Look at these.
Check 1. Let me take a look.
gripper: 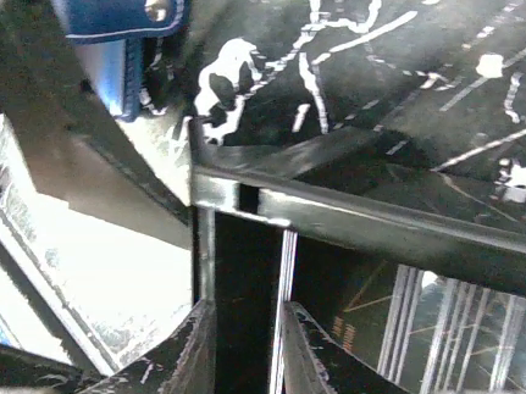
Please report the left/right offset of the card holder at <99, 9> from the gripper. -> 2.1 inches left
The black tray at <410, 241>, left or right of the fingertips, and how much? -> 1.2 inches right
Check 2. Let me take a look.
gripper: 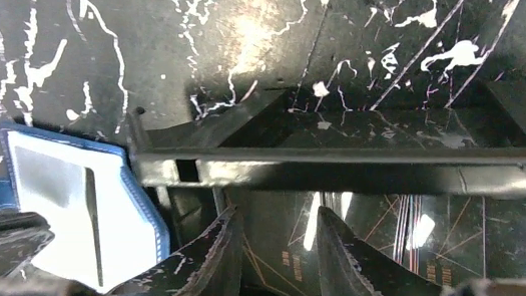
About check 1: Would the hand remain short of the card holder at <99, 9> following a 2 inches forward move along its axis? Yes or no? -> Yes
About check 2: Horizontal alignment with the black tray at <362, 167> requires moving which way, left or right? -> Right
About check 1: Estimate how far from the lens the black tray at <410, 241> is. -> 3.4 inches
